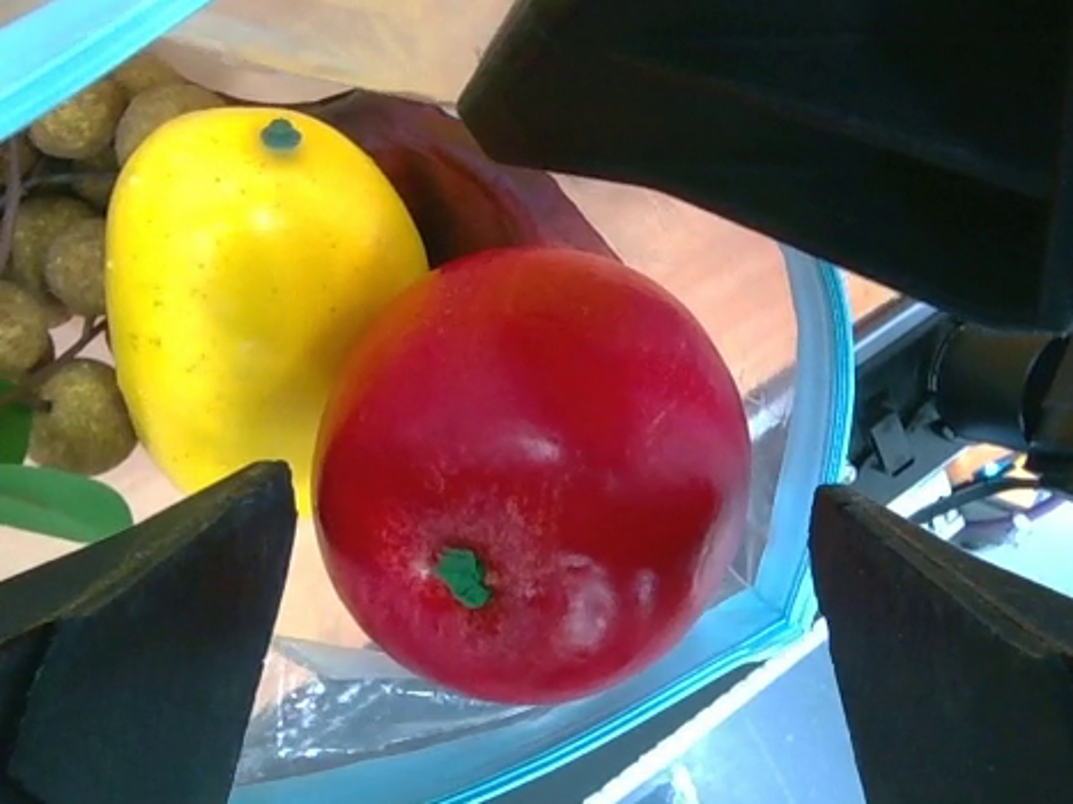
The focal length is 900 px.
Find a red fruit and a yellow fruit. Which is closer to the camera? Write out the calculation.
Red fruit: at (534, 455), depth ≈ 12.9 cm
Yellow fruit: at (258, 244), depth ≈ 15.9 cm
Comparison: 12.9 < 15.9
Answer: red fruit
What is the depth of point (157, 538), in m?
0.108
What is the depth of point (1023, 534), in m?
0.495
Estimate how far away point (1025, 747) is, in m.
0.080
